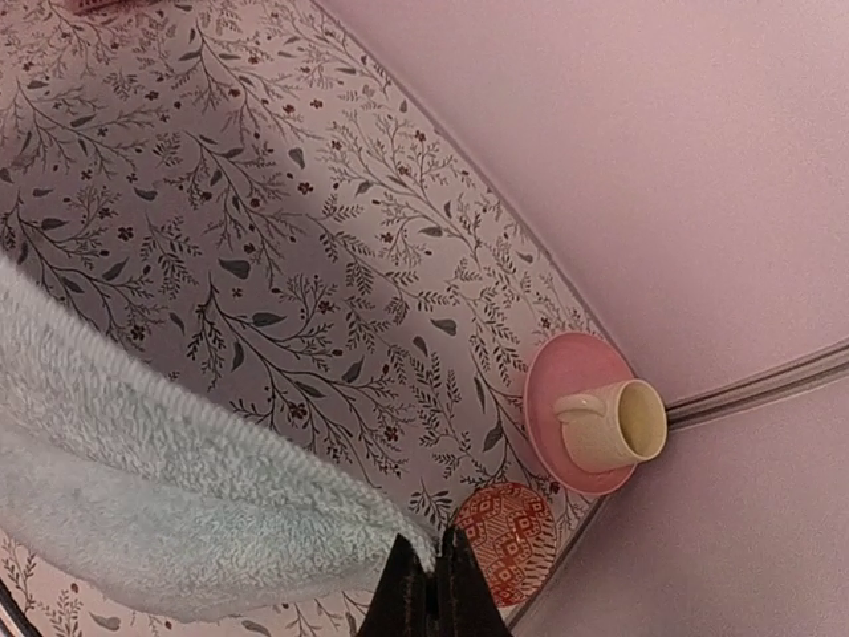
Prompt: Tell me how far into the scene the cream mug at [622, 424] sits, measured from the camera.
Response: 47.9 cm

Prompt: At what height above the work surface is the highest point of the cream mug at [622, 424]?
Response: 9.2 cm

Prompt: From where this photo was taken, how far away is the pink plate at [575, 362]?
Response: 53.6 cm

